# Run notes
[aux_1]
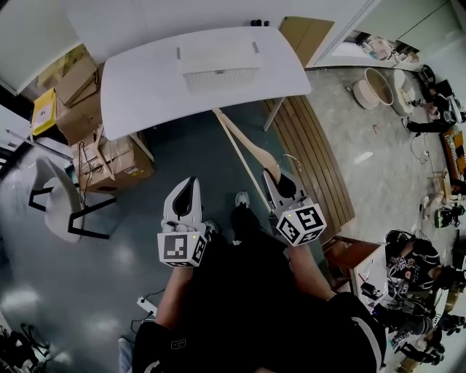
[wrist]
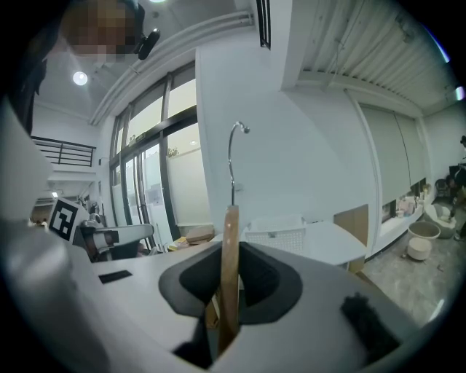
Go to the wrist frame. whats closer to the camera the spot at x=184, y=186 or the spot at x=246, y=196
spot at x=246, y=196
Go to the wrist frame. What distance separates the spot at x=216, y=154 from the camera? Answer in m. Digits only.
1.29
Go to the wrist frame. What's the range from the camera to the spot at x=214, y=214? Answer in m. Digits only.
1.29
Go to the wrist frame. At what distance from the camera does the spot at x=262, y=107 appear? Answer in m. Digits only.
1.16
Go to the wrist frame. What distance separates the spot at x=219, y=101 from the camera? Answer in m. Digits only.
1.27
